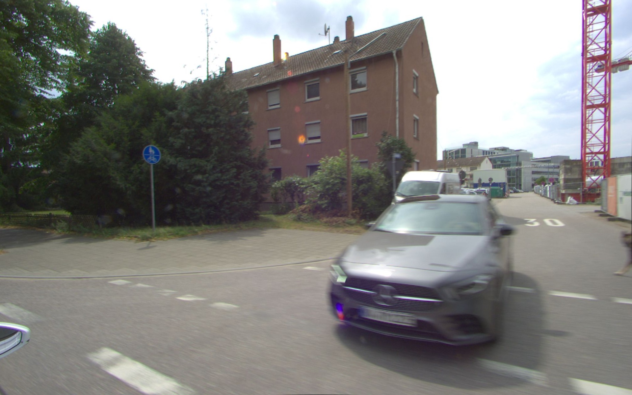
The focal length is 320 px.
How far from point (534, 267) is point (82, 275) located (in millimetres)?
9149

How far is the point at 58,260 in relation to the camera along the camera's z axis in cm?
806

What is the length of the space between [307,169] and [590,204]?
1018 inches

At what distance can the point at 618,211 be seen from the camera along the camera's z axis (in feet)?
46.6

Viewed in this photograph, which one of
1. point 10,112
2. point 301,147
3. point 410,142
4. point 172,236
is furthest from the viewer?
point 301,147

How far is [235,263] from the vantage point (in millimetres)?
7581

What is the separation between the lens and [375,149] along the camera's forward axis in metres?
19.8

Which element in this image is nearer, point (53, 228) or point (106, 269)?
point (106, 269)

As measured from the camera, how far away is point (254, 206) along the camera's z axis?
17.2 meters

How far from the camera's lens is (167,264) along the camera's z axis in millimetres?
7581

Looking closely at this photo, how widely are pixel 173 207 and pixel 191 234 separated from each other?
3.80 m

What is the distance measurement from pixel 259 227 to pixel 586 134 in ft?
116

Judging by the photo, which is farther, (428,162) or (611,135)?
(611,135)

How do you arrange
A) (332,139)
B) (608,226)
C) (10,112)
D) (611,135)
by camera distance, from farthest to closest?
(611,135), (332,139), (10,112), (608,226)

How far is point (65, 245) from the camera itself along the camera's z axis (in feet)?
33.3

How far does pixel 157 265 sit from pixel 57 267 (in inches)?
87.6

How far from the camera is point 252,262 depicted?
7694 mm

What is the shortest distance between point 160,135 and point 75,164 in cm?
367

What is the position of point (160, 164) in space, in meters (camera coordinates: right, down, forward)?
(-6.21, -1.50, 12.88)

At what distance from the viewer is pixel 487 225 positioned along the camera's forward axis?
3.90 metres

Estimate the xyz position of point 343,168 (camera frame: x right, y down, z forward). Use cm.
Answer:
(126, -161, 1531)

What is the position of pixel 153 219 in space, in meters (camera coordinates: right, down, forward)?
(-7.30, 0.69, 14.49)

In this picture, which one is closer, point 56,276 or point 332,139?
point 56,276
